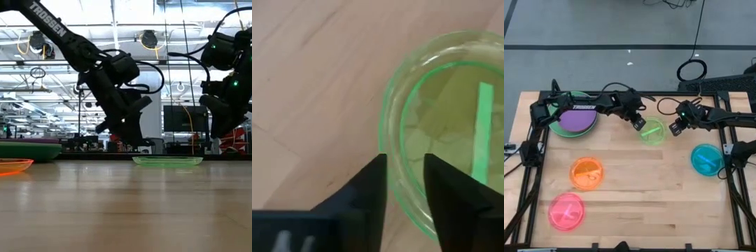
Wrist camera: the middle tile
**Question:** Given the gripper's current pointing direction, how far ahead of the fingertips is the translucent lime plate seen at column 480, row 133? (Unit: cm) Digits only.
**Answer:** 5.9

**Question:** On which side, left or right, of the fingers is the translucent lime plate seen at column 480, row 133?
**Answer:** right

